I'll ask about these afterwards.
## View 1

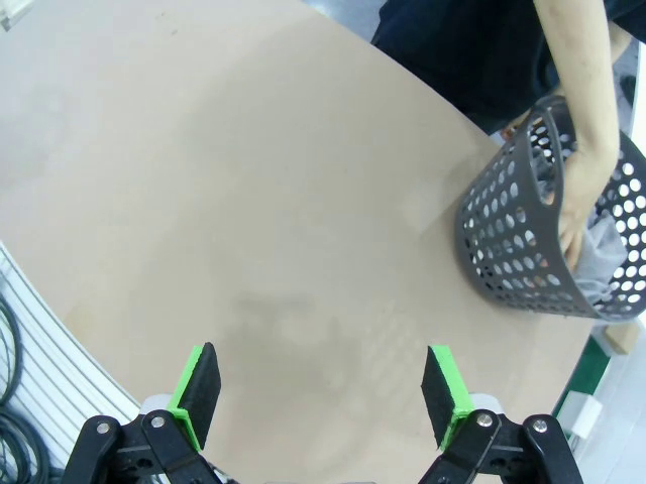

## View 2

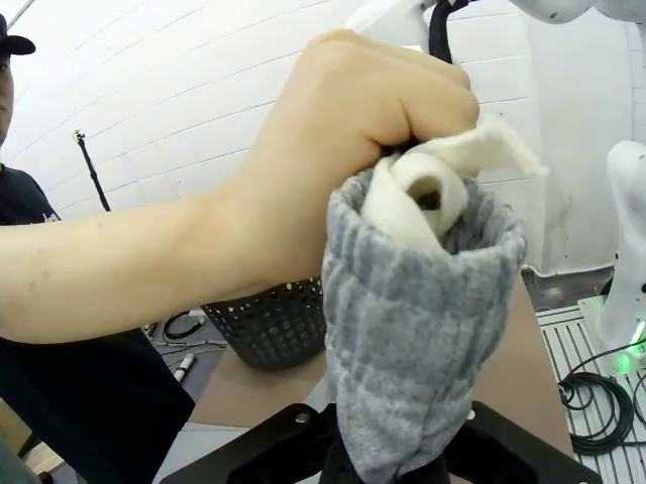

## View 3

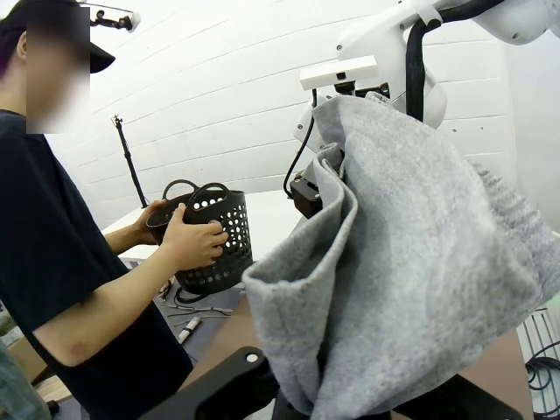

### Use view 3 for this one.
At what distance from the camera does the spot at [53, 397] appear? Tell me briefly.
Depth: 139.7 centimeters.

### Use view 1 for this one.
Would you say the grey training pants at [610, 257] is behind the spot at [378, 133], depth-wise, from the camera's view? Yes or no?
No.

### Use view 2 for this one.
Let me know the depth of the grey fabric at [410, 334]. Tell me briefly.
6.4 centimeters.

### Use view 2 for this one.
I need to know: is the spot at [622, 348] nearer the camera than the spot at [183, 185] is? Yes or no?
Yes.

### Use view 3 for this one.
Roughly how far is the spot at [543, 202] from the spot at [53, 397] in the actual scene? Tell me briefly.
Straight line: 320.2 centimeters.

